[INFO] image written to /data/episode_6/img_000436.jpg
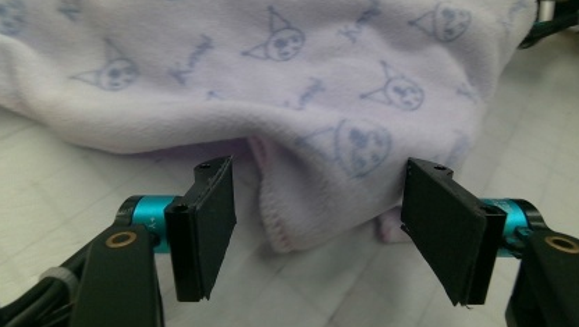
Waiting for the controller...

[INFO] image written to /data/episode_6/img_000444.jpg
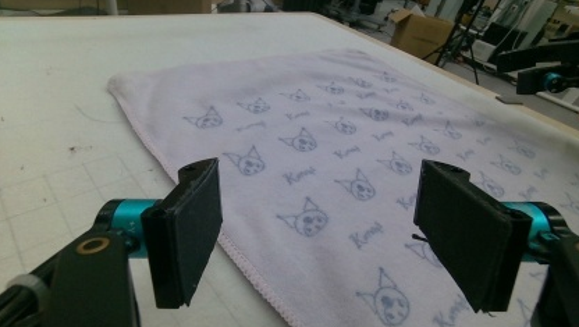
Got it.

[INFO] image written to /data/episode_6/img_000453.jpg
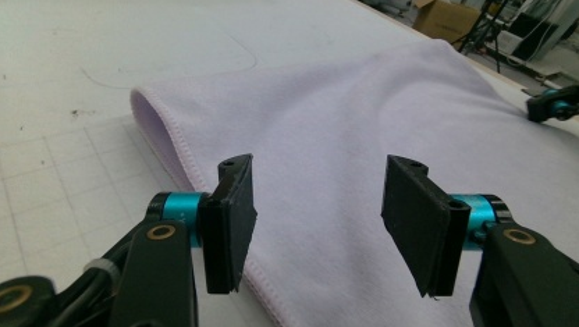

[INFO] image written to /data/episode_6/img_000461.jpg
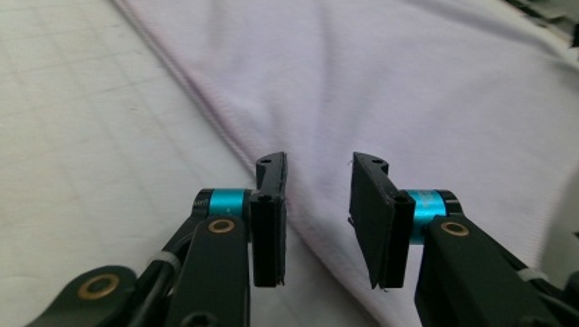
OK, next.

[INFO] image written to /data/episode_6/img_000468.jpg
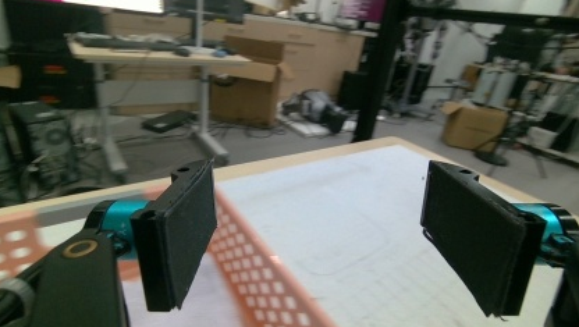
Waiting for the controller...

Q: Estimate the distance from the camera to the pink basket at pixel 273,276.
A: 22.5 centimetres
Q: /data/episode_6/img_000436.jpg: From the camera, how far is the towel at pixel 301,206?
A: 8.8 centimetres
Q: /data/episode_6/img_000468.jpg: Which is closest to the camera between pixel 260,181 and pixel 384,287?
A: pixel 384,287
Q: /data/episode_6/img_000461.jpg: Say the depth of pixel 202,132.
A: 13.6 centimetres
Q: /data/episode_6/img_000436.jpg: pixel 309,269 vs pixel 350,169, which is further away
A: pixel 309,269
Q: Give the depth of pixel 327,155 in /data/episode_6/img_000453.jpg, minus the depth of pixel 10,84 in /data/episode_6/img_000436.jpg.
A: 8.5 centimetres
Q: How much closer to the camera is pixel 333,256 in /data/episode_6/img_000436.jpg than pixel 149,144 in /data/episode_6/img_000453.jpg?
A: 6.0 centimetres
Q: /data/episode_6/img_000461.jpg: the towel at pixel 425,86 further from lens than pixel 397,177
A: yes
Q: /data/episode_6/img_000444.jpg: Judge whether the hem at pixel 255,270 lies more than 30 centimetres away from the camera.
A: no
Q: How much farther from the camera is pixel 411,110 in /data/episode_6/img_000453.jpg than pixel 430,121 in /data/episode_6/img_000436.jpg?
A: 18.2 centimetres
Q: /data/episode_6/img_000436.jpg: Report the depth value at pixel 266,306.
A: 10.2 centimetres
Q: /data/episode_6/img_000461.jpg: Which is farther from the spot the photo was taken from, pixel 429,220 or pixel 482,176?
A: pixel 482,176
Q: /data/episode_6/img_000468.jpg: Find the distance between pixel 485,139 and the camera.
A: 265.9 centimetres
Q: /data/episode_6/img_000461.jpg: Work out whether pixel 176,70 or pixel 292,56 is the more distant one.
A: pixel 292,56
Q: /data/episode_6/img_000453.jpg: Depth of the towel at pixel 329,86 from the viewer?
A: 26.7 centimetres
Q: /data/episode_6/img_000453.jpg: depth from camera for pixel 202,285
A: 12.3 centimetres
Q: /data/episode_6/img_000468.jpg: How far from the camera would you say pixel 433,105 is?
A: 398.4 centimetres
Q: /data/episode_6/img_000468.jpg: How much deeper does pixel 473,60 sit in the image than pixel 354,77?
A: 84.5 centimetres
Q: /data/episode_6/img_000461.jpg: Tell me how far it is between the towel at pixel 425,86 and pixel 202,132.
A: 15.8 centimetres
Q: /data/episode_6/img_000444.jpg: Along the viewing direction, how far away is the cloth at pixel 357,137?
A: 27.2 centimetres
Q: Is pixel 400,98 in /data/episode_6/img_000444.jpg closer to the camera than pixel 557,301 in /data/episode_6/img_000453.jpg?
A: no
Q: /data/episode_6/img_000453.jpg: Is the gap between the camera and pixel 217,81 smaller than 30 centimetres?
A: yes
